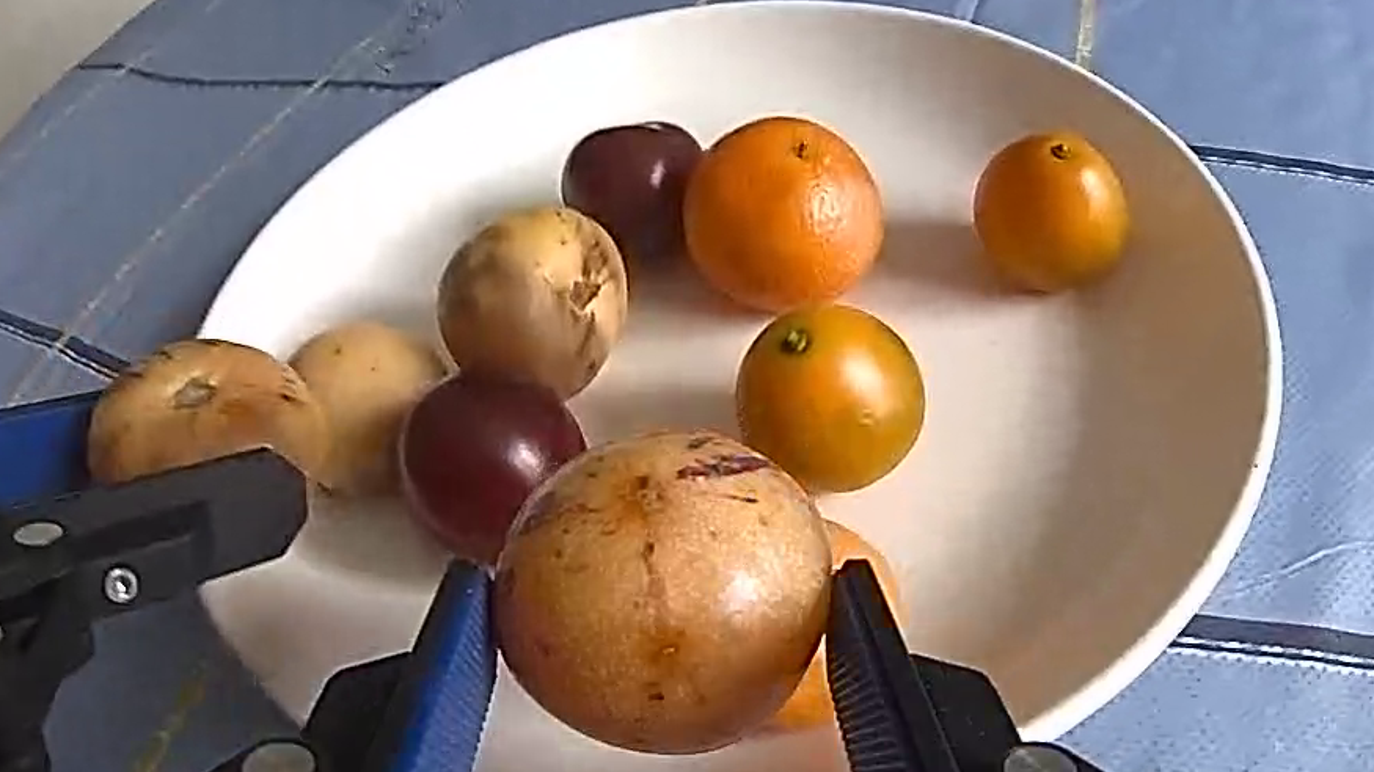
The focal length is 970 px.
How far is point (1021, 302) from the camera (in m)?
0.231
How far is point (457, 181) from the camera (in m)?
0.294
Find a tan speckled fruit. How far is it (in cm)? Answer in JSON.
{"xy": [661, 586], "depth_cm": 10.8}
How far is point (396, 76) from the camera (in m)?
0.397
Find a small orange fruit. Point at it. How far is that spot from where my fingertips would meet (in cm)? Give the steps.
Where the fingertips would meet: at (672, 609), depth ≈ 12.9 cm
Small orange fruit: at (784, 211), depth ≈ 21.4 cm
Forward = object depth - fingertip depth = 21.4 - 12.9 = 8.5 cm
Right of the fingertips ≈ 2.6 cm
Down from the fingertips ≈ -6.6 cm
Total distance = √(forward² + right² + down²) = √(8.5² + 2.6² + (-6.6)²) = 11.1 cm
